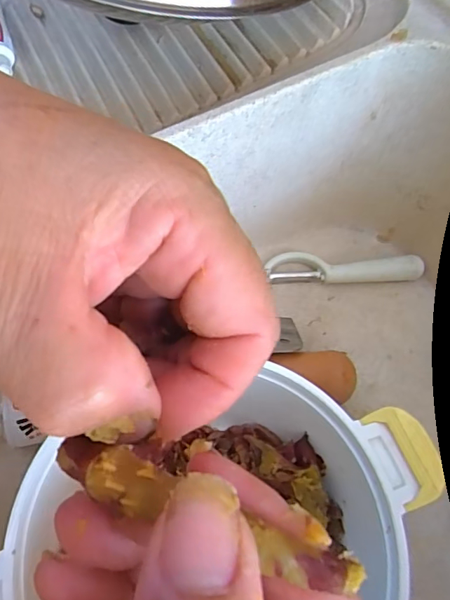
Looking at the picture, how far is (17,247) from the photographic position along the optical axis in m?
0.090

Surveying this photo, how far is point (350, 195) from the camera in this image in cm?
46.8

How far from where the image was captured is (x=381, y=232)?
1.627 ft

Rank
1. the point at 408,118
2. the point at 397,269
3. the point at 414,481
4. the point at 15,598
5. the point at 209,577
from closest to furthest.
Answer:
the point at 209,577
the point at 15,598
the point at 414,481
the point at 408,118
the point at 397,269

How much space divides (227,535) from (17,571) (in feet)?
0.704

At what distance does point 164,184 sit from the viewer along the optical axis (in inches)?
3.99

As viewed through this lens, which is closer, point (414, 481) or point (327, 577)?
point (327, 577)

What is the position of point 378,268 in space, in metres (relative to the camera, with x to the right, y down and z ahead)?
(0.149, -0.030, 0.458)

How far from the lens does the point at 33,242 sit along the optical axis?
9.1cm

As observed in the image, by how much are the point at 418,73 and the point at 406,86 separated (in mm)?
13

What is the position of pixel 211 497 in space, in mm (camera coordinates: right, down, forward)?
(-3, 36, 87)

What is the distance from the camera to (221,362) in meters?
0.113

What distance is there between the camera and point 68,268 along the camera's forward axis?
3.66 inches

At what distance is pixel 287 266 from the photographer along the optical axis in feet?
1.540

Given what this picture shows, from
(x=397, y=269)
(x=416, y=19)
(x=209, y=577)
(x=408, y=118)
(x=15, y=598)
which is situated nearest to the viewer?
(x=209, y=577)

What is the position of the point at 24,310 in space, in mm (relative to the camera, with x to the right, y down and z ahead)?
(-38, 2, 89)

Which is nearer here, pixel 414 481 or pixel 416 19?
pixel 414 481

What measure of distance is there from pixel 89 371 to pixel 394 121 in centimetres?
39.4

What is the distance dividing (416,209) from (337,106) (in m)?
0.149

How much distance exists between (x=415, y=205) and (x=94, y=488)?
0.438 m

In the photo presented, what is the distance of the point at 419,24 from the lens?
1.172 ft

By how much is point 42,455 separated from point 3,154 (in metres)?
0.224
